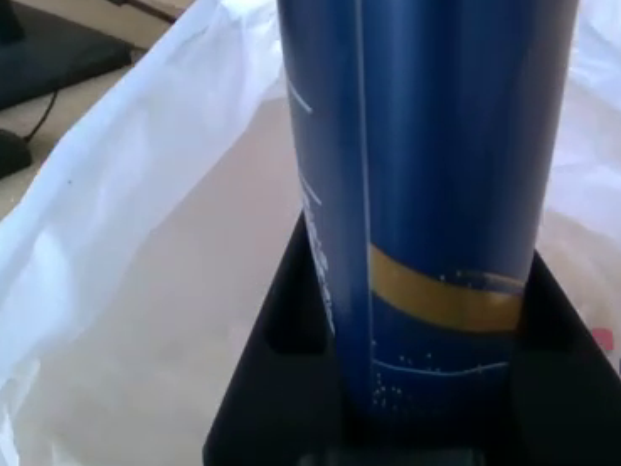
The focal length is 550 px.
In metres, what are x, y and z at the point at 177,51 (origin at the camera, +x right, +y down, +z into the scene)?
(-0.033, -0.046, 0.141)

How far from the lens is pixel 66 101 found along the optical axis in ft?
1.45

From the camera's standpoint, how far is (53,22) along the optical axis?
20.80 inches

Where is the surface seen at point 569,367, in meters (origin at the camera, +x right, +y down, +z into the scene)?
(0.037, 0.019, 0.075)

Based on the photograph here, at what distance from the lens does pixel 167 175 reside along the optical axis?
14.8cm

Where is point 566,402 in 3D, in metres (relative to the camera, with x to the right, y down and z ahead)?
(0.034, 0.022, 0.070)

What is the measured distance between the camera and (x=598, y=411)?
0.07 metres

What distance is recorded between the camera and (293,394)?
0.07 meters

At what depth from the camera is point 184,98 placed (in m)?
0.14

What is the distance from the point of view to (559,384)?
2.86 inches

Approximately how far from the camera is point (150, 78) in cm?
14.0

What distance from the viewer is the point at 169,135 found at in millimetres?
145
